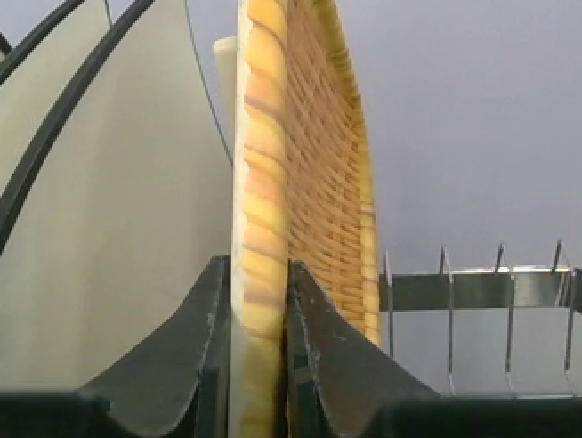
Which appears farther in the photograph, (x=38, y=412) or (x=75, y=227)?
(x=75, y=227)

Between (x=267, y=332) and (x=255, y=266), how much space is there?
0.010 m

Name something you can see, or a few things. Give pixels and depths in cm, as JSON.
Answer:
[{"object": "rack", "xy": [513, 287], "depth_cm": 36.6}]

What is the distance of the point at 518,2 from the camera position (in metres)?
0.408

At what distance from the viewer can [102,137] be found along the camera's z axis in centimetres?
19.2

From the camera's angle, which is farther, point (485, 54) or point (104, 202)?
point (485, 54)

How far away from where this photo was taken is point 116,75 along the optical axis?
0.207 metres

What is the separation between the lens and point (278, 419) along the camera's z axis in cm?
10.6

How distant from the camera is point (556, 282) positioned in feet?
1.194

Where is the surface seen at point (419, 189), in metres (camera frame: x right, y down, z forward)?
(0.087, -0.020, 0.477)

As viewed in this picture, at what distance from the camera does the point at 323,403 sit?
0.075 metres

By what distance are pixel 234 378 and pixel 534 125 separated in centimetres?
40.4

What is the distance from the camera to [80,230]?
0.570ft

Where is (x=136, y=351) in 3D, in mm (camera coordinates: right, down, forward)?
(-21, 18, 94)

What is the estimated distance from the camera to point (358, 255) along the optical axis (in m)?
0.286

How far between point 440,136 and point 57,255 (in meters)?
0.336

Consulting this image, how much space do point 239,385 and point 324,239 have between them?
13.0cm
